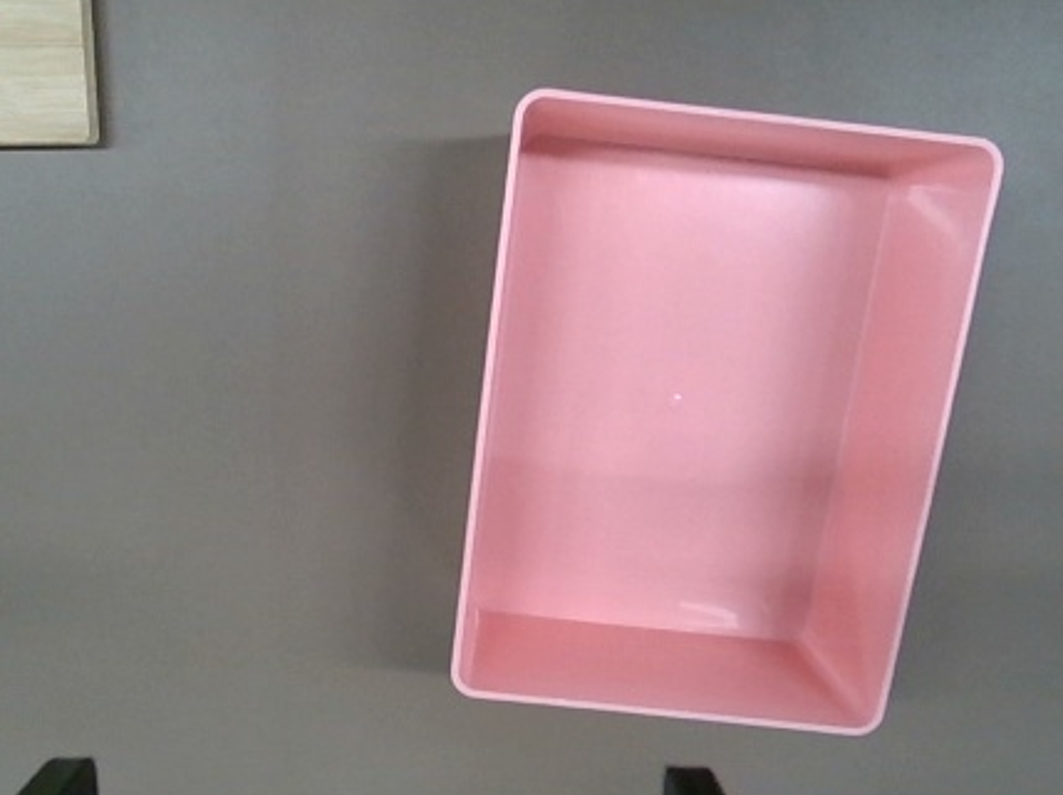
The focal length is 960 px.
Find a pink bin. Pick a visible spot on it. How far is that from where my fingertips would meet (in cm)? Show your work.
Where the fingertips would meet: at (389, 783), depth ≈ 16.4 cm
Pink bin: at (719, 407), depth ≈ 59.6 cm
Forward = object depth - fingertip depth = 59.6 - 16.4 = 43.2 cm
Right of the fingertips ≈ 17.7 cm
Down from the fingertips ≈ -7.7 cm
Distance = √(forward² + right² + down²) = √(43.2² + 17.7² + (-7.7)²) = 47.3 cm
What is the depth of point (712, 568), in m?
0.617
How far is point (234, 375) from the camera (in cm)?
59.8
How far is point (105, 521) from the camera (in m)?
0.619
